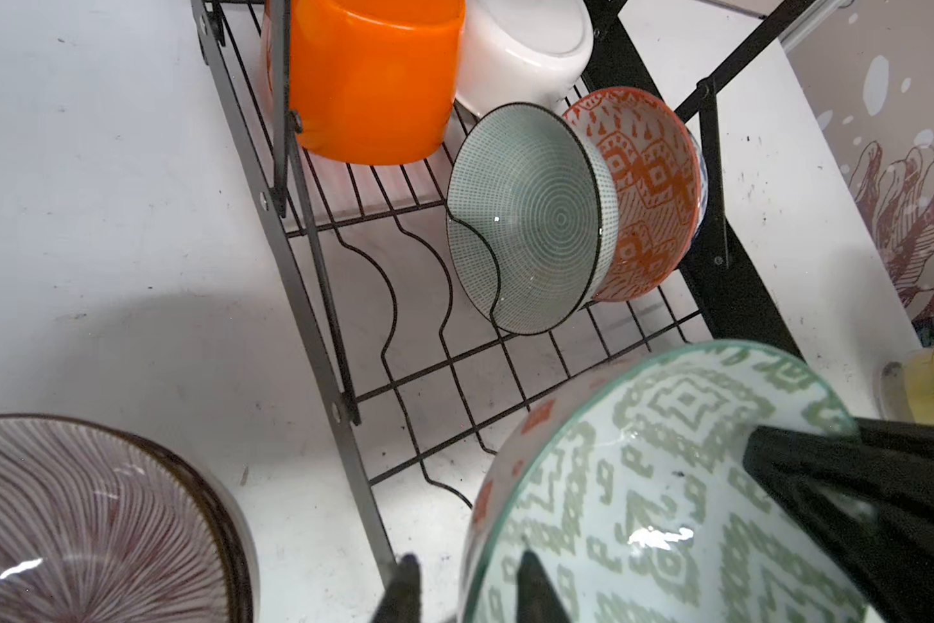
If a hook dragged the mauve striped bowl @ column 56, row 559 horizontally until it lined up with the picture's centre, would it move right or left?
right
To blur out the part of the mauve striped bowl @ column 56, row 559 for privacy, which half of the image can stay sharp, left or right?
right
